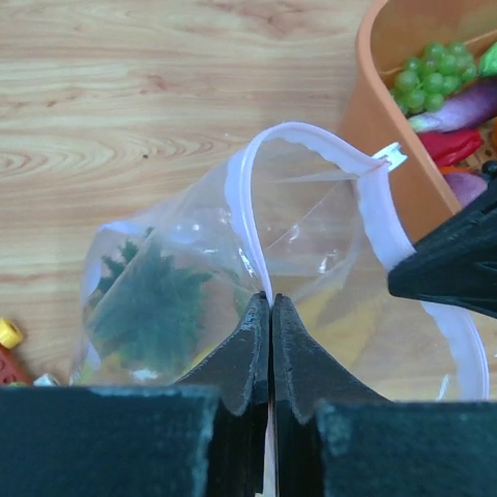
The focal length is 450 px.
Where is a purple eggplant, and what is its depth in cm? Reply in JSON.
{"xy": [486, 98], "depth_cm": 46.0}
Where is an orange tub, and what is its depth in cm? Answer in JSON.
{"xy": [404, 23], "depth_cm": 39.7}
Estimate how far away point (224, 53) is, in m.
0.513
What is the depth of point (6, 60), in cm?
47.6
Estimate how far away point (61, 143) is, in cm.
45.9
